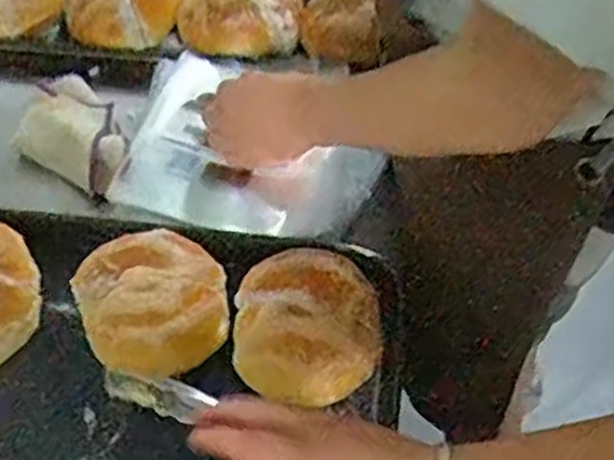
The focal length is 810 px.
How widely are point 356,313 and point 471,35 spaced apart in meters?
0.21

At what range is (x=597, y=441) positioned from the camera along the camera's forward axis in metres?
0.40

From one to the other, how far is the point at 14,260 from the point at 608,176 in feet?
1.51

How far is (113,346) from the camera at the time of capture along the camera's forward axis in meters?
0.60

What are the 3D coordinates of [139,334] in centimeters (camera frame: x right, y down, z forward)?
(-12.3, 7.7, 59.3)

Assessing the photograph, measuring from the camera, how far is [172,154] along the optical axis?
73.5cm

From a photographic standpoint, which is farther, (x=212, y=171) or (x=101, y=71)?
(x=101, y=71)

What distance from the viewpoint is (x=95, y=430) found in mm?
608

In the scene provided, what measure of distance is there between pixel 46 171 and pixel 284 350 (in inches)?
12.78

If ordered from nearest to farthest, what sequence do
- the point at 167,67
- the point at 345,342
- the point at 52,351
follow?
1. the point at 345,342
2. the point at 52,351
3. the point at 167,67

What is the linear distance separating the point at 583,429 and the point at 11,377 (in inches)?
17.34

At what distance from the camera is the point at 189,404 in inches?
23.53

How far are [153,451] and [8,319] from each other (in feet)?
0.51

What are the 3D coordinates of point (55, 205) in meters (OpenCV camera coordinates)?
(-0.229, -0.021, 0.749)

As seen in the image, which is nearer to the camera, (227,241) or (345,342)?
(345,342)

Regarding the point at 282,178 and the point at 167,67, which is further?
the point at 167,67

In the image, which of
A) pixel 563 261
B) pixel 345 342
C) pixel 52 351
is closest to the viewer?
pixel 345 342

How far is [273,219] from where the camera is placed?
685 millimetres

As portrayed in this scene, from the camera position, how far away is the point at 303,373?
0.58m

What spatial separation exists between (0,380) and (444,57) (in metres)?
0.41

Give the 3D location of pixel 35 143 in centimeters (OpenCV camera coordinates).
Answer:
(-25.7, -8.1, 78.5)

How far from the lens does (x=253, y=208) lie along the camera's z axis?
70.2 centimetres

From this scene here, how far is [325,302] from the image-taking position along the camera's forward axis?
1.939 ft
